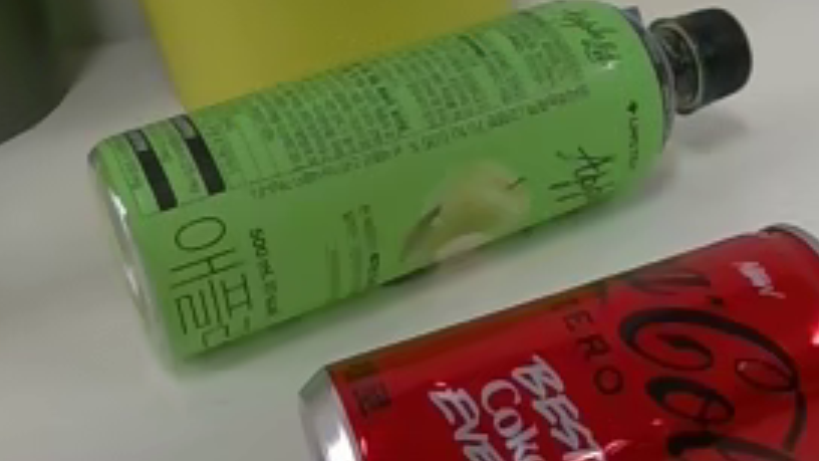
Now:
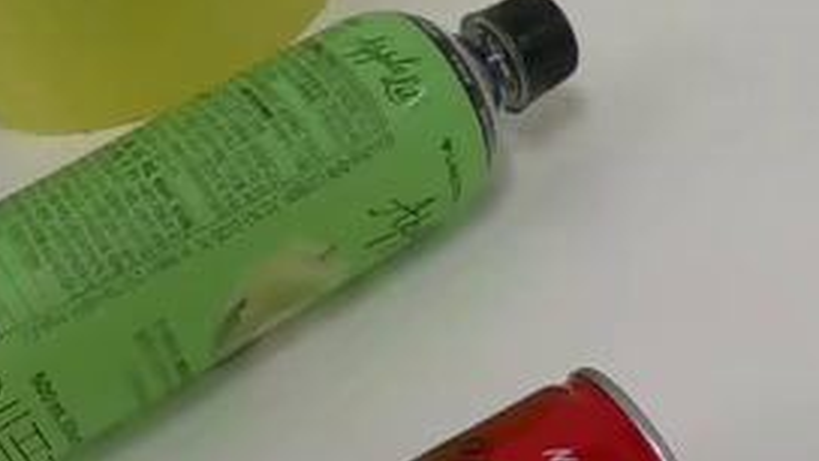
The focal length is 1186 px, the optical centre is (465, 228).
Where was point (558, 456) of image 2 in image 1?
[750, 267]
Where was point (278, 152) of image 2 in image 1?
[487, 83]
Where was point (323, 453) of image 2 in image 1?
hidden
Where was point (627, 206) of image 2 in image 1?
[787, 198]
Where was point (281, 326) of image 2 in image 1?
[457, 262]
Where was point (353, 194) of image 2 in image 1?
[547, 133]
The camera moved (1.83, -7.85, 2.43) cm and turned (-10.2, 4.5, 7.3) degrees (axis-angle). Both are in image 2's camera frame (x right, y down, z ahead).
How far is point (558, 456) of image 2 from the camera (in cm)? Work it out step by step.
In image 1: (750, 267)
Lens distortion: small
With the camera's turn undone = (750, 267) rotated by (10.2, -4.5, -7.3) degrees = (645, 25)
Disparity in y = 25 - 456 = -431 px
Pixels from centre = 25 - 228 = -203 px
Depth = (focal length * move down - pixels from centre * move ahead) / disparity = (1186 * (-7.85) - (-203) * 2.43) / (-431) = (-9310.1 - (-493.29)) / (-431) = -8816.81 / (-431) = 20.5 cm
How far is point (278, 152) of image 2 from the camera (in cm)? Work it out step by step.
In image 1: (487, 83)
Lens distortion: small
With the camera's turn undone = (487, 83) rotated by (10.2, -4.5, -7.3) degrees = (360, -134)
Disparity in y = -134 - 152 = -286 px
Pixels from centre = -134 - 228 = -362 px
Depth = (focal length * move down - pixels from centre * move ahead) / disparity = (1186 * (-7.85) - (-362) * 2.43) / (-286) = (-9310.1 - (-879.66)) / (-286) = -8430.44 / (-286) = 29.5 cm
